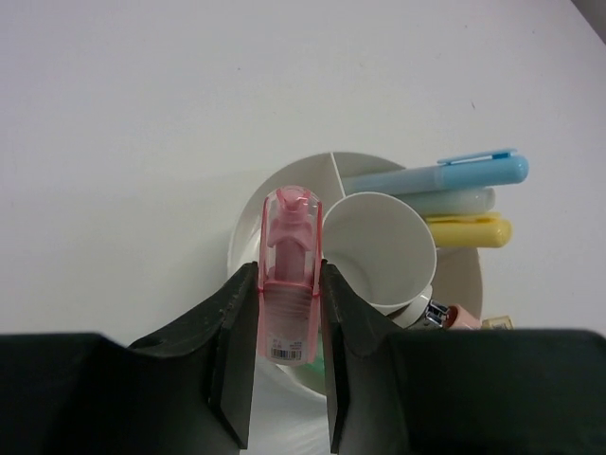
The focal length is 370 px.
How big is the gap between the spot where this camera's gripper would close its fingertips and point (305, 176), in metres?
0.102

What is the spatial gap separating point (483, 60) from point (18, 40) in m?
0.497

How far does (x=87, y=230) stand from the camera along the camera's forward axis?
278 mm

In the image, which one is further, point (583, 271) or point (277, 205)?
point (583, 271)

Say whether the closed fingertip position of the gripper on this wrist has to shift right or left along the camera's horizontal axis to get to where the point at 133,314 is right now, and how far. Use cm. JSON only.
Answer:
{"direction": "left", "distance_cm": 11.6}

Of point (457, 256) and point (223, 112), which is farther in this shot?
point (223, 112)

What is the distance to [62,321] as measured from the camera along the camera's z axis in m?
0.250

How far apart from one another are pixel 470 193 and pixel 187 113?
25.6 centimetres

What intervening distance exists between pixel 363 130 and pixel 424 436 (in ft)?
1.182

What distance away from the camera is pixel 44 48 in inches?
13.31

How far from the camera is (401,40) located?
0.439 meters

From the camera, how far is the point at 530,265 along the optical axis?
34.1cm

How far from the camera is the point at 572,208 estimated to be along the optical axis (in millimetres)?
381

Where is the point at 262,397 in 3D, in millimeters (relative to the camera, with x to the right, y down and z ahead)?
(-30, 117, 254)

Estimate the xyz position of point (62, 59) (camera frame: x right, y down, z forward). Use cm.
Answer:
(-22.4, -15.5, 33.8)

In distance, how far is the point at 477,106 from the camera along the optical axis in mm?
416

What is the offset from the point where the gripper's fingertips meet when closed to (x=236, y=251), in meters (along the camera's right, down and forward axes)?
(-0.031, -0.006, 0.053)

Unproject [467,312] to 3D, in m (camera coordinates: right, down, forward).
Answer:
(0.089, 0.047, 0.205)

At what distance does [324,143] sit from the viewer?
13.94 inches

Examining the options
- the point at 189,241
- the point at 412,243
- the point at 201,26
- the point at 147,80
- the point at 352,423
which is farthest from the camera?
the point at 201,26

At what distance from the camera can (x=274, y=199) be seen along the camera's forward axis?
13.1 centimetres

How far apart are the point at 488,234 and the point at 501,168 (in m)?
0.036

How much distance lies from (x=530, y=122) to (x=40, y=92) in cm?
50.0

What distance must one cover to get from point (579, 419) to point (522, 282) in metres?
0.350

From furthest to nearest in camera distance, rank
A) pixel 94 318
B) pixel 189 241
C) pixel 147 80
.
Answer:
pixel 147 80 > pixel 189 241 > pixel 94 318

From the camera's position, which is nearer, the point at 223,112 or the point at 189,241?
the point at 189,241

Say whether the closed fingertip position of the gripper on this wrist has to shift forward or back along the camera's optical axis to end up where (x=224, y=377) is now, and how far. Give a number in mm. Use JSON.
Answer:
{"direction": "back", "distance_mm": 71}
